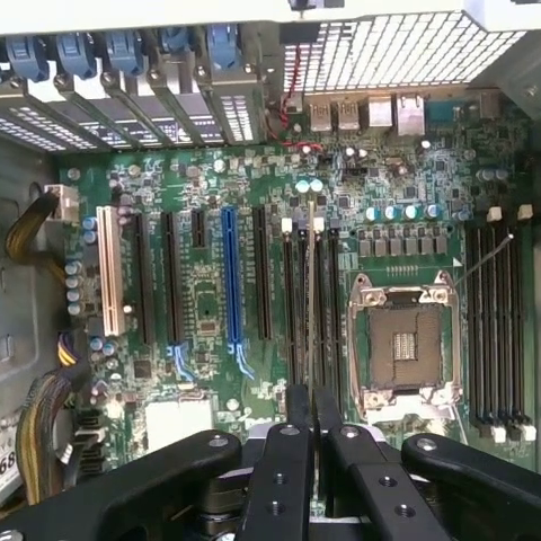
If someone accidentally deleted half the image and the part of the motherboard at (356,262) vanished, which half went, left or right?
right
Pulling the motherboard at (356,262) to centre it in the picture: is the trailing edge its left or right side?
right
